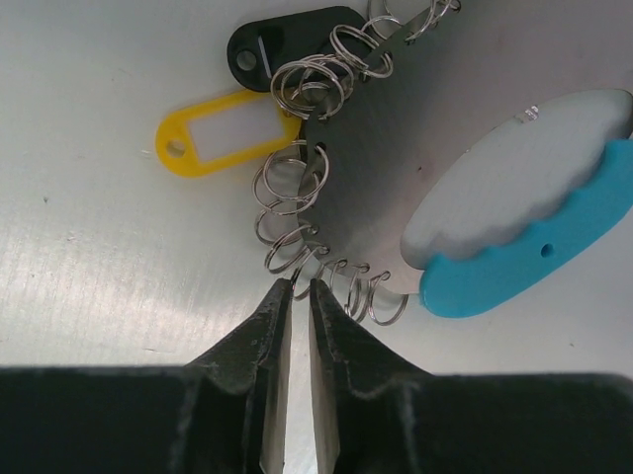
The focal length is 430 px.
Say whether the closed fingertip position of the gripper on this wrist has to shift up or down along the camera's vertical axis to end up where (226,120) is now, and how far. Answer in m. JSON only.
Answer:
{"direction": "up", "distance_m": 0.055}

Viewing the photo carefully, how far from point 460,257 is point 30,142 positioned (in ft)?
0.53

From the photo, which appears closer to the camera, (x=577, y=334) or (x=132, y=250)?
(x=132, y=250)

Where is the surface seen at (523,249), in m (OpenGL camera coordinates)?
(0.087, -0.005, -0.182)

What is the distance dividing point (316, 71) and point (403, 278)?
0.286ft

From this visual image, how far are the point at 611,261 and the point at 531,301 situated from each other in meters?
0.04

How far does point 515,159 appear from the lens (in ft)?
0.57

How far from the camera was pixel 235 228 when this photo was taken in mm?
151

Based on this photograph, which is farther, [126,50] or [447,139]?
[447,139]

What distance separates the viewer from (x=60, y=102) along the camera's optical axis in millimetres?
126

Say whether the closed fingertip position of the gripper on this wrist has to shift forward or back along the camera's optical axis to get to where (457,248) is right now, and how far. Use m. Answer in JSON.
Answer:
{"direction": "forward", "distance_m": 0.028}

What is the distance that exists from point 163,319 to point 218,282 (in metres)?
0.02

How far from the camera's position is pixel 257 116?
0.14 m

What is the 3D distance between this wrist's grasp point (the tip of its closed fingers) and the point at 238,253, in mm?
25

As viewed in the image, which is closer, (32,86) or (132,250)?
(32,86)

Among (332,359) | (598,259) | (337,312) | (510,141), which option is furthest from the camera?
(598,259)

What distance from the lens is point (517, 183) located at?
0.577 feet

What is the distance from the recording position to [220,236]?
0.493 ft

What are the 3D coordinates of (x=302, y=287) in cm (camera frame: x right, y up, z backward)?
(-0.6, -1.9, -16.3)

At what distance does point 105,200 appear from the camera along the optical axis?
0.14 meters

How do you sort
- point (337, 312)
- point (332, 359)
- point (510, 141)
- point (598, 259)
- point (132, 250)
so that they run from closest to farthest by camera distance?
point (332, 359) < point (337, 312) < point (132, 250) < point (510, 141) < point (598, 259)

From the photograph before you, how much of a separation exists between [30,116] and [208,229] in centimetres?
6.4

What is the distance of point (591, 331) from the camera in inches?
8.36

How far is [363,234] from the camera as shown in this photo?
6.35 inches

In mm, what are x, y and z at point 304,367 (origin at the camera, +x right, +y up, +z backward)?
(-5, -54, -175)

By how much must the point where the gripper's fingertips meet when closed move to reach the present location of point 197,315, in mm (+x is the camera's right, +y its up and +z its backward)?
(-38, -12, -7)

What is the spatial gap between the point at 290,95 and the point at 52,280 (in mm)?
101
